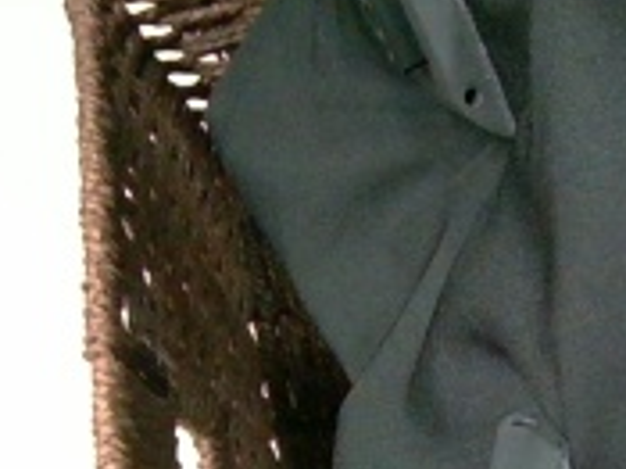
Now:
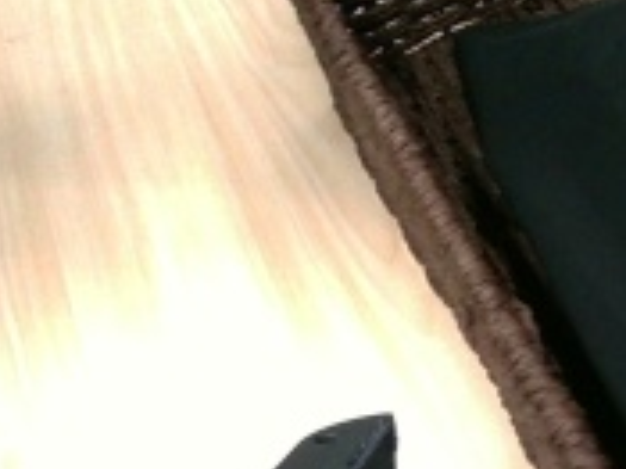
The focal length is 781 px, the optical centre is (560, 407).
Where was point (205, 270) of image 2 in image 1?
[62, 398]
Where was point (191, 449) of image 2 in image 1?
out of view
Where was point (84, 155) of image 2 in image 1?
out of view
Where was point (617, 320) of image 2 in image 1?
out of view
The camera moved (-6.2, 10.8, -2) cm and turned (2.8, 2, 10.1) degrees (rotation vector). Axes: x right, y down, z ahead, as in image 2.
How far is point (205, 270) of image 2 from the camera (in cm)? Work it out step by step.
In image 1: (62, 398)
Lens distortion: small
With the camera's turn undone = (62, 398) rotated by (-2.8, -2, -10.1) degrees = (31, 529)
Shift in y = 529 - 270 = 259 px
Pixels from centre = 529 - 407 = 122 px
Depth = (focal length * move down - pixels from centre * move ahead) / shift = (781 * 10.8 - 122 * (-2)) / 259 = (8434.8 - (-244)) / 259 = 8678.8 / 259 = 33.5 cm
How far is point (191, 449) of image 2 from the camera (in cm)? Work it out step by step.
In image 1: out of view, so can't triangulate
Depth: about 29.2 cm
